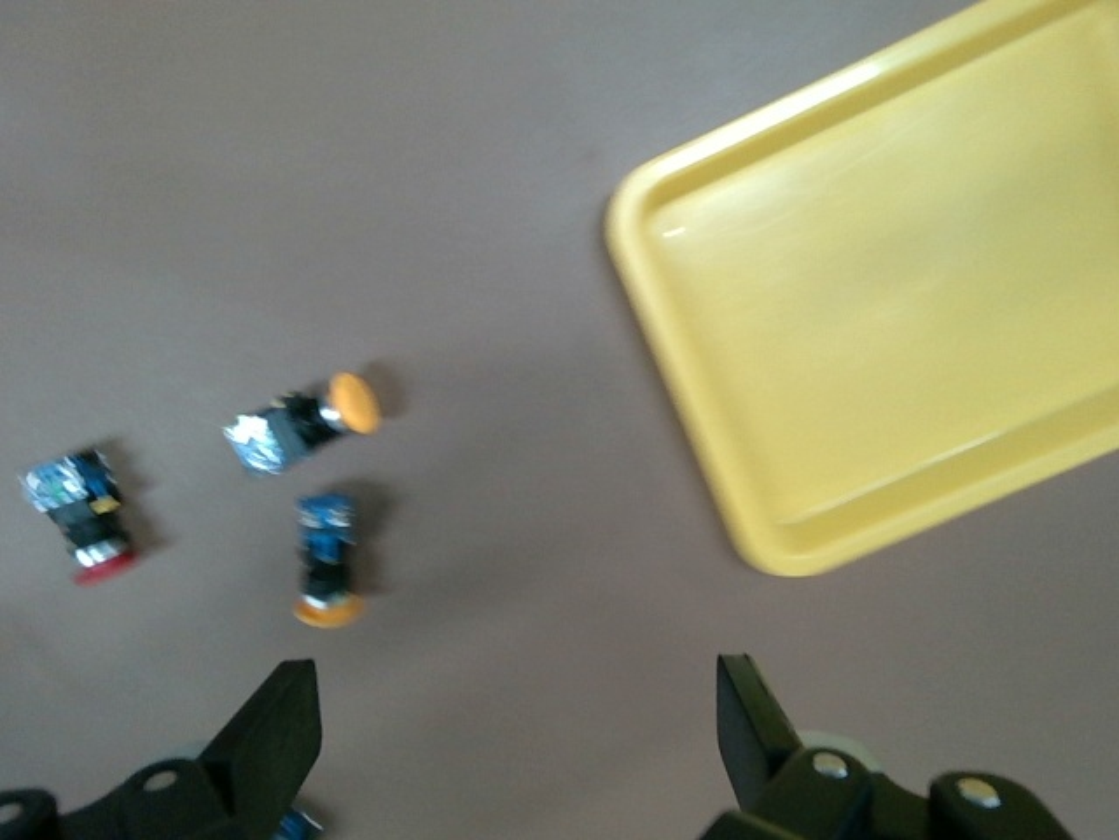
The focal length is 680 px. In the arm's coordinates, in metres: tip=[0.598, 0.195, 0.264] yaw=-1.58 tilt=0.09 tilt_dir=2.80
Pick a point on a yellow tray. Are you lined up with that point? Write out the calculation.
Yellow tray: pixel (868, 270)
Where the gripper would land: (554, 433)
Gap right in the image: about 0.190 m
Gap up in the image: about 0.099 m
Image right, in the arm's axes = (cos(yaw), sin(yaw)) = (cos(-1.58), sin(-1.58)) = (-0.009, -1.000)
Image up, in the arm's axes = (-sin(yaw), cos(yaw)) = (1.000, -0.009)
Move = gap right * image right + gap up * image up = 0.190 * (-0.009, -1.000) + 0.099 * (1.000, -0.009) = (0.097, -0.191) m
Target = tip + move = (0.598, 0.195) + (0.097, -0.191) = (0.695, 0.004) m
Distance to move = sqrt(0.097^2 + (-0.191)^2) = 0.214 m
Lined up (within 0.02 m)? 0.214 >= 0.02, so no
